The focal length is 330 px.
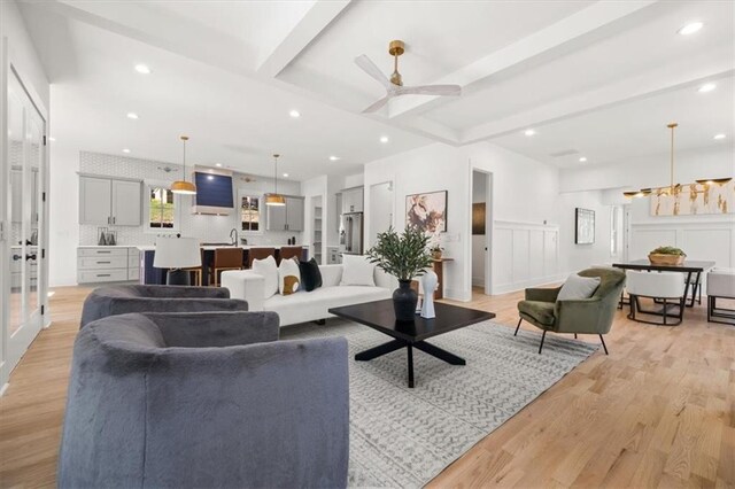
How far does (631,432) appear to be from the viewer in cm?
189

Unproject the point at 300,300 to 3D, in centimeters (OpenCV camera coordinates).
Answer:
(-72, 59, 353)

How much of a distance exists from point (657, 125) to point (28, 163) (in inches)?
303

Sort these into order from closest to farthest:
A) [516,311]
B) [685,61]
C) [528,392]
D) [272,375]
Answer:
[272,375]
[528,392]
[685,61]
[516,311]

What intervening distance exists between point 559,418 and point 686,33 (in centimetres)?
322

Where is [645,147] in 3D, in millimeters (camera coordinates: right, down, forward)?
(5096, -1776, 6062)

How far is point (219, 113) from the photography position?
459 centimetres

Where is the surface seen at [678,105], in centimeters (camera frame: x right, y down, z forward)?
(392, -176, 418)

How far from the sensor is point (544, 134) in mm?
5441

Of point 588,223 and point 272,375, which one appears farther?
point 588,223

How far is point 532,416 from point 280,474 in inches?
65.5

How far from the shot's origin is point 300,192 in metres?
9.98

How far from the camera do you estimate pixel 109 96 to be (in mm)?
4105

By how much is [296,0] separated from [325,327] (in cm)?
309

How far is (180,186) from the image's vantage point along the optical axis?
5.71 m

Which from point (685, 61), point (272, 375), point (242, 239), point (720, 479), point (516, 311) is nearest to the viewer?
point (272, 375)

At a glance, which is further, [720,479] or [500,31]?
[500,31]

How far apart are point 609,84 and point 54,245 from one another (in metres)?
9.43

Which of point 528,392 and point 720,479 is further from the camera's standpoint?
point 528,392

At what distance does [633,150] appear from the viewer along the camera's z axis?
630 cm

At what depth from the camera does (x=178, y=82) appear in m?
3.67

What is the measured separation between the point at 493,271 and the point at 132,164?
781 cm

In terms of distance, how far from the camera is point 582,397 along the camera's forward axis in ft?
7.51
